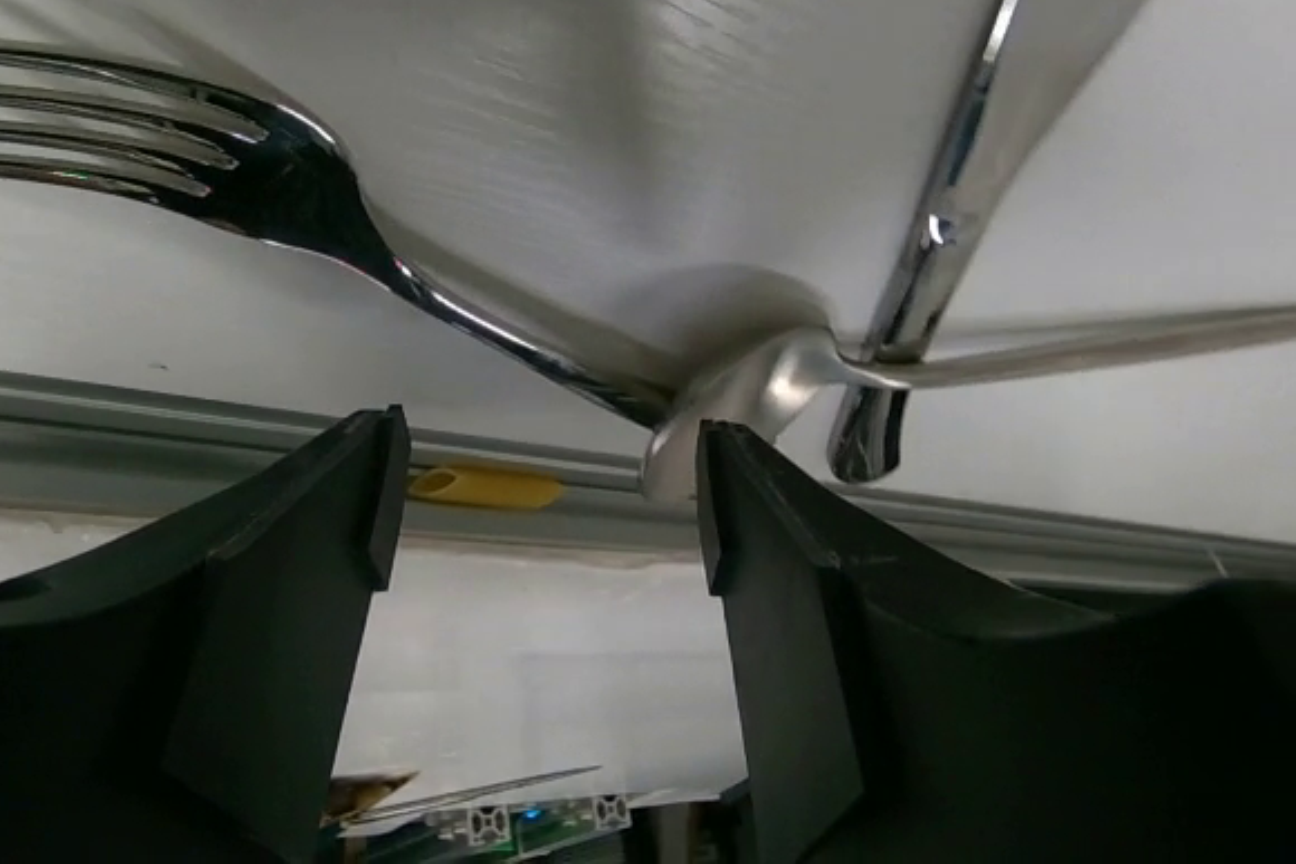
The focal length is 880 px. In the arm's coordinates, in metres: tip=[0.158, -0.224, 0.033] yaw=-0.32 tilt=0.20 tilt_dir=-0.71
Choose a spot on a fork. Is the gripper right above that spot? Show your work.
Fork: pixel (235, 159)
Where the gripper would land: (523, 313)
Error right in the image ≈ -0.038 m
Error up in the image ≈ 0.046 m
Image right, in the arm's axes = (cos(yaw), sin(yaw)) = (cos(-0.32), sin(-0.32)) = (0.949, -0.315)
Image up, in the arm's axes = (-sin(yaw), cos(yaw)) = (0.315, 0.949)
Move = error right × image right + error up × image up = -0.038 × (0.949, -0.315) + 0.046 × (0.315, 0.949) = (-0.022, 0.056) m
Goal = tip + move = (0.158, -0.224) + (-0.022, 0.056) = (0.136, -0.168) m
Distance to move = √((-0.022)² + 0.056²) = 0.060 m
Lined up (within 0.02 m)? 0.060 ≥ 0.02, so no
